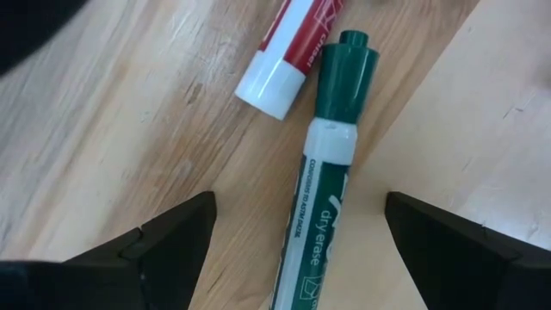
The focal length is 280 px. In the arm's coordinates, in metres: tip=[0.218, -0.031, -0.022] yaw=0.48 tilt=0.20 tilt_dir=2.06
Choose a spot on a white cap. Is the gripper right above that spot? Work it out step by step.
White cap: at (269, 87)
Going straight down, the gripper lands at: (303, 206)
Error right in the picture ≈ -0.012 m
Error up in the picture ≈ 0.044 m
Picture right, in the arm's axes = (cos(yaw), sin(yaw)) = (cos(0.48), sin(0.48)) = (0.887, 0.462)
Picture up, in the arm's axes = (-sin(yaw), cos(yaw)) = (-0.462, 0.887)
Move = error right * picture right + error up * picture up = -0.012 * (0.887, 0.462) + 0.044 * (-0.462, 0.887) = (-0.031, 0.033) m
Target = tip + move = (0.218, -0.031) + (-0.031, 0.033) = (0.187, 0.002) m
Distance to move = sqrt((-0.031)^2 + 0.033^2) = 0.045 m
Lined up (within 0.02 m)? 0.045 >= 0.02, so no
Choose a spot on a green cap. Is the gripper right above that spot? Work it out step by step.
Green cap: at (349, 59)
Going straight down, the gripper lands at: (303, 206)
Error right in the picture ≈ 0.012 m
Error up in the picture ≈ 0.051 m
Picture right, in the arm's axes = (cos(yaw), sin(yaw)) = (cos(0.48), sin(0.48)) = (0.887, 0.462)
Picture up, in the arm's axes = (-sin(yaw), cos(yaw)) = (-0.462, 0.887)
Move = error right * picture right + error up * picture up = 0.012 * (0.887, 0.462) + 0.051 * (-0.462, 0.887) = (-0.013, 0.051) m
Target = tip + move = (0.218, -0.031) + (-0.013, 0.051) = (0.205, 0.020) m
Distance to move = sqrt((-0.013)^2 + 0.051^2) = 0.053 m
Lined up (within 0.02 m)? 0.053 >= 0.02, so no
